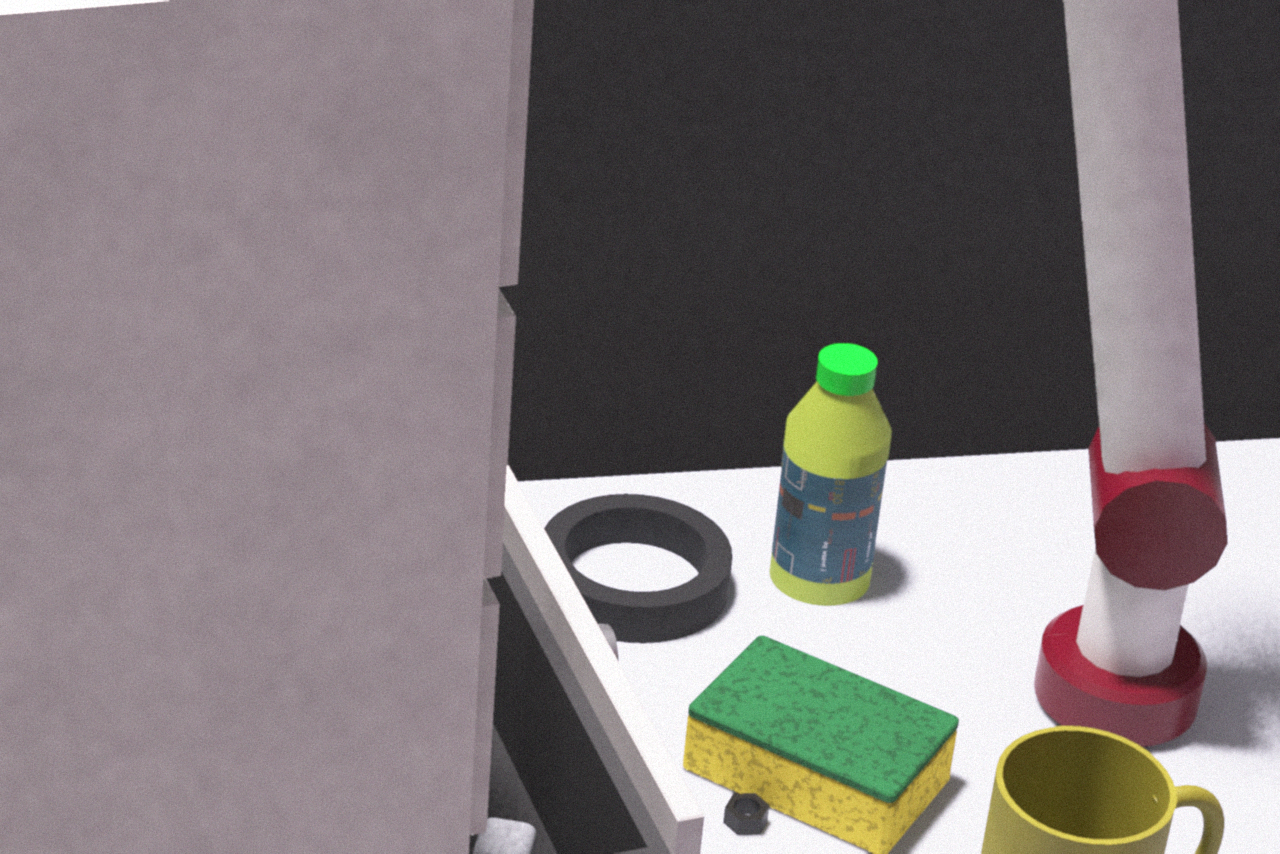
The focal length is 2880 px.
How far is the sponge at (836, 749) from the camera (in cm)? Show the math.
True size: about 12.4 cm
Edge pixels: (703, 690), (936, 794)
Apparent size = sqrt((936 - 703)^2 + (794 - 690)^2) = 255 px
Distance from the camera = focal length * true size / apparent size = 2880 * 12.4 / 255 = 140.0 cm
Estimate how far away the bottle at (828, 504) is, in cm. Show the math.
True size: about 14.6 cm
Edge pixels: (816, 605), (849, 344)
Apparent size = sqrt((849 - 816)^2 + (605 - 344)^2) = 263 px
Distance from the camera = focal length * true size / apparent size = 2880 * 14.6 / 263 = 159.9 cm
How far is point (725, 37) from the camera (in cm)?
168.6
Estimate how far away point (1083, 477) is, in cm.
166.2
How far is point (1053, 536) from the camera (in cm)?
161.0
